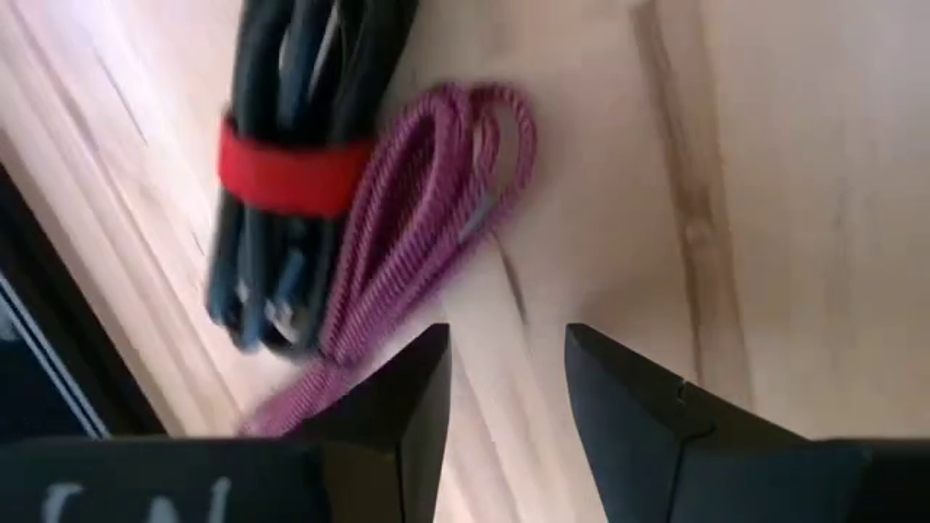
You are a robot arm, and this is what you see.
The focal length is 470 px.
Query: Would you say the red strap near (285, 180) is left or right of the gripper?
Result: Left.
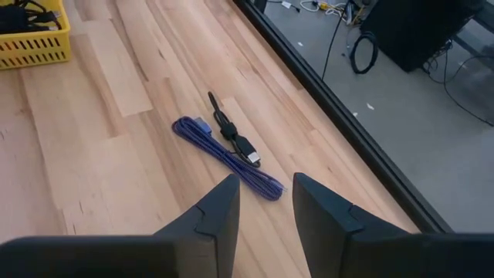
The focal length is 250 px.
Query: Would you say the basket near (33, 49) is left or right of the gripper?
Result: Left.
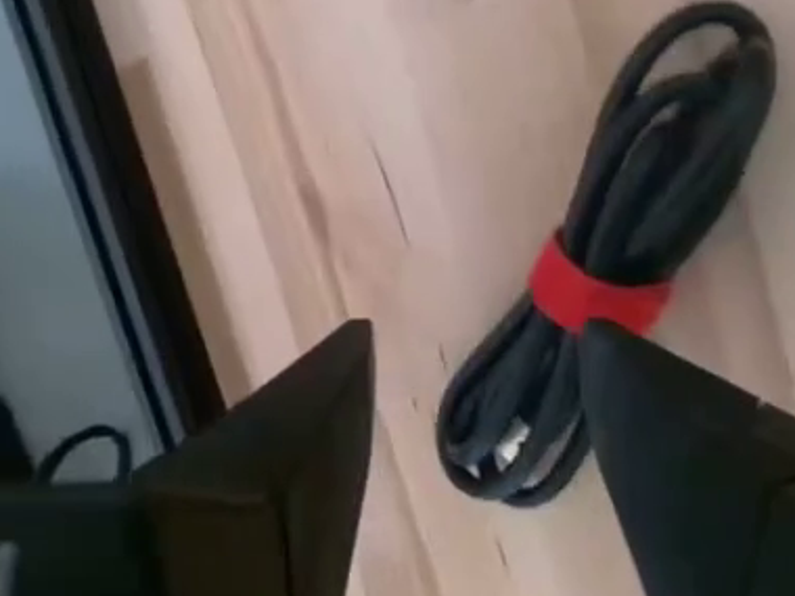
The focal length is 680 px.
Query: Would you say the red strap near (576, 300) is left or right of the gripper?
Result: Right.
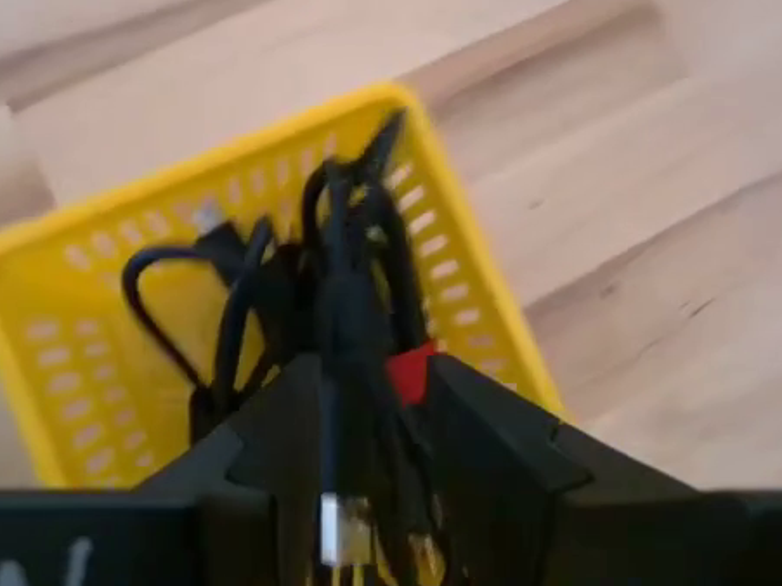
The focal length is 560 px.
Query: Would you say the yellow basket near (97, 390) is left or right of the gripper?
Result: Left.
